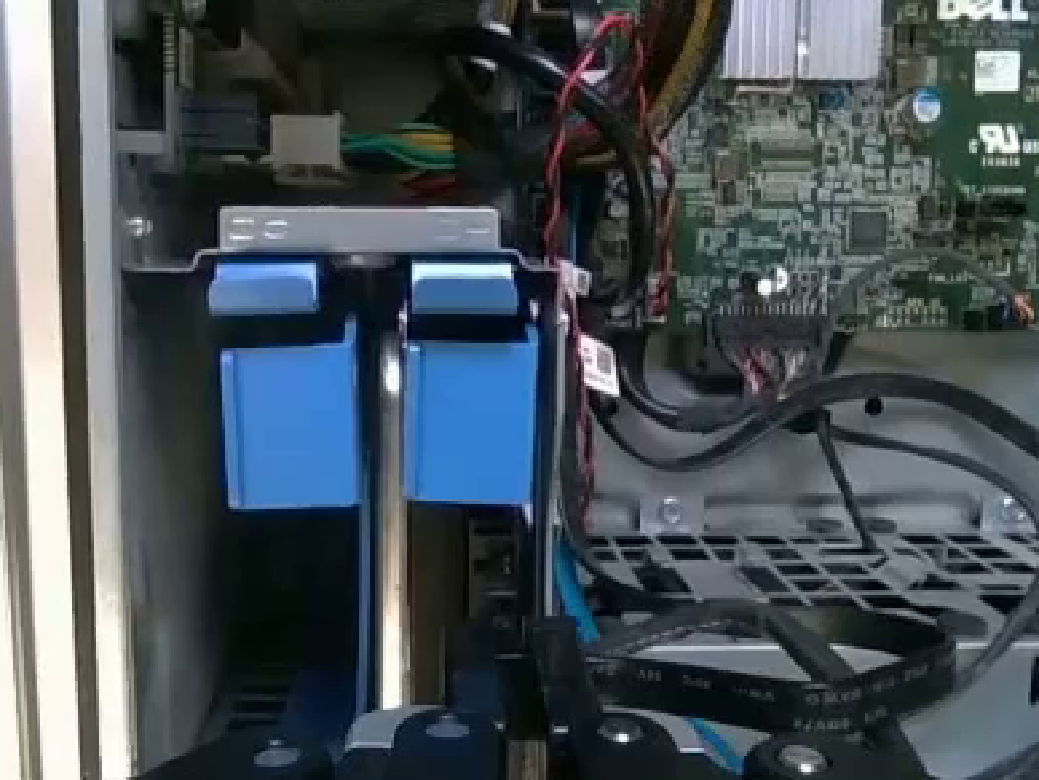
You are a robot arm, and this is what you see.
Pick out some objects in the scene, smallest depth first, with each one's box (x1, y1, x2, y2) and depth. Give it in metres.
- black cable: [439, 27, 656, 298], 0.227 m
- black cable: [613, 335, 761, 464], 0.312 m

